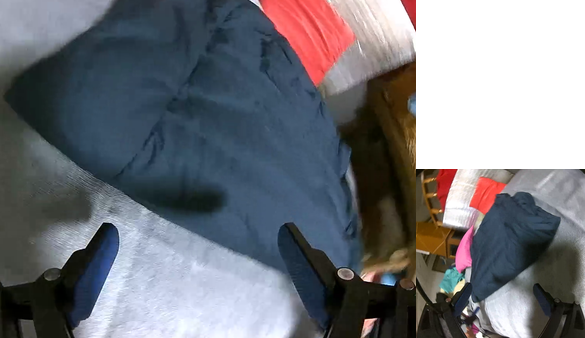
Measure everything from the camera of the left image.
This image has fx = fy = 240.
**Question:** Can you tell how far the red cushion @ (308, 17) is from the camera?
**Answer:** 66.7 cm

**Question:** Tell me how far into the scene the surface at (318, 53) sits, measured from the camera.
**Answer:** 72.4 cm

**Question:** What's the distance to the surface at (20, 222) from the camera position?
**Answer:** 8.8 cm

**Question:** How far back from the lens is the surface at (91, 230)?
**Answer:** 11.6 cm

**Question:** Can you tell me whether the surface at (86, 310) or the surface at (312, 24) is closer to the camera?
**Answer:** the surface at (86, 310)

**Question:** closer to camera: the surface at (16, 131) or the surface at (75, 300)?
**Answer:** the surface at (75, 300)

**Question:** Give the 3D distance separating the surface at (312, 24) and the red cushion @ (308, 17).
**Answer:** 3.1 cm

